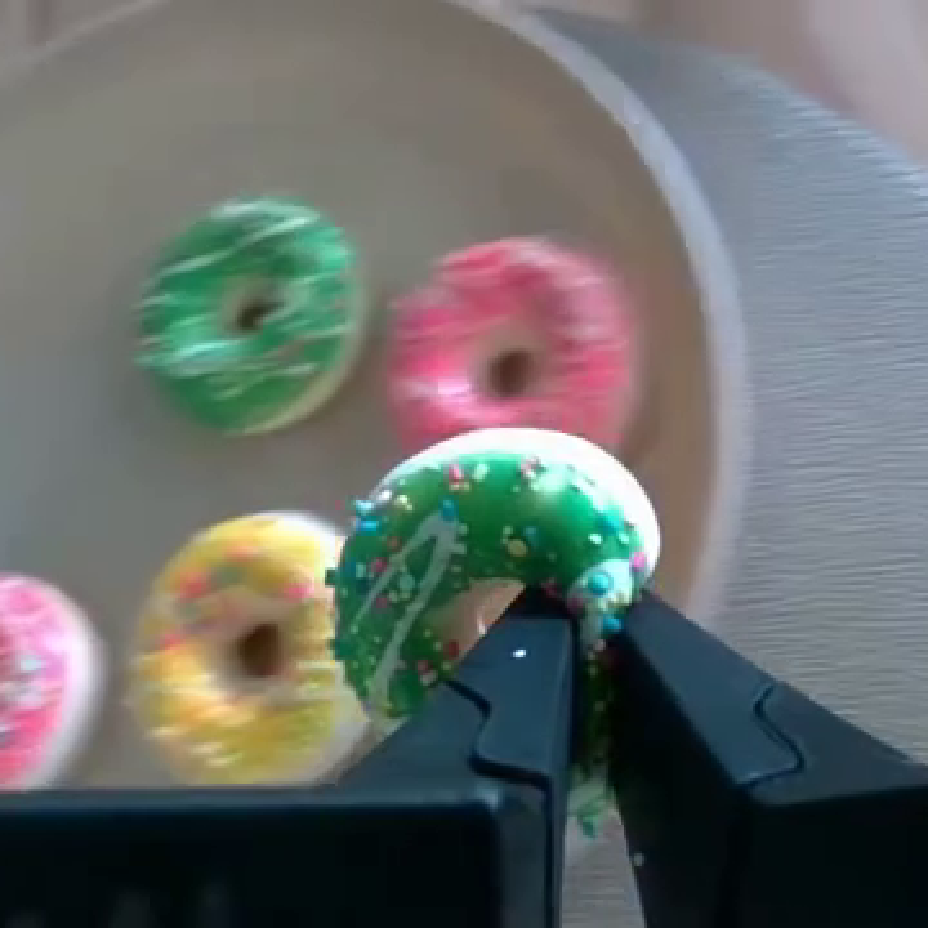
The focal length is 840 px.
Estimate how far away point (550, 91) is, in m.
0.181
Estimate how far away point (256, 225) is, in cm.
17.5
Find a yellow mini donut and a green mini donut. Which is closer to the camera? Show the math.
Yellow mini donut: pixel (246, 705), depth ≈ 14.5 cm
Green mini donut: pixel (251, 305), depth ≈ 17.3 cm
Comparison: 14.5 < 17.3
Closer to the camera: yellow mini donut
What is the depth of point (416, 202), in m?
0.184
